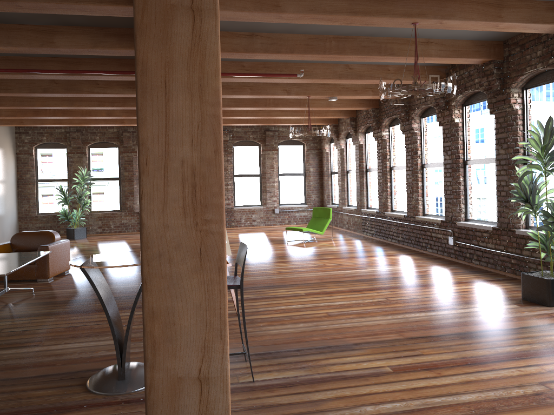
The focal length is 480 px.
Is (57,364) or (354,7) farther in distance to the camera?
(354,7)

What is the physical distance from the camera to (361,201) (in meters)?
12.6

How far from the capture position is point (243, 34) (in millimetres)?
6129

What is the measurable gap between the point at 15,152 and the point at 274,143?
7740mm

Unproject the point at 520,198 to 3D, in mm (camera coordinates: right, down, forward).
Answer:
(2778, 151, 5475)

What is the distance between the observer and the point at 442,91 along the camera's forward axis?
4810 mm

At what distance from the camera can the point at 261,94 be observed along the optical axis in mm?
9151

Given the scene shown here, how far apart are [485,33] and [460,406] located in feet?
17.0

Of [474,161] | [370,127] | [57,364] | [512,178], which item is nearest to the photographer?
[57,364]

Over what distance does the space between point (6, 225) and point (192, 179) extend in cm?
1356

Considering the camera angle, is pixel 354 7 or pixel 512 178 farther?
pixel 512 178

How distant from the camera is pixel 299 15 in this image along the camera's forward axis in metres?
4.81

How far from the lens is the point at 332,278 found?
7125mm

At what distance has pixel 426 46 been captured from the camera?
663 centimetres

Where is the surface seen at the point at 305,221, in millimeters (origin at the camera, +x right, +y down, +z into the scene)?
(957, 1206, 15847)

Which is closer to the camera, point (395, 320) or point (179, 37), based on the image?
point (179, 37)

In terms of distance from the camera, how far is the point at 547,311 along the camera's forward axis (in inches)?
200

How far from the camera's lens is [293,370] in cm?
369

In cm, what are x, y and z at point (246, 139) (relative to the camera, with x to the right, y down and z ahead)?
(-98, -147, 1541)

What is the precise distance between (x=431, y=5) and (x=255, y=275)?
15.0 feet

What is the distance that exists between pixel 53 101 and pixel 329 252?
21.1ft

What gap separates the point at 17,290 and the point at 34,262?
1.08 m

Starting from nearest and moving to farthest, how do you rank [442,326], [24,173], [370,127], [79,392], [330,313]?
[79,392], [442,326], [330,313], [370,127], [24,173]
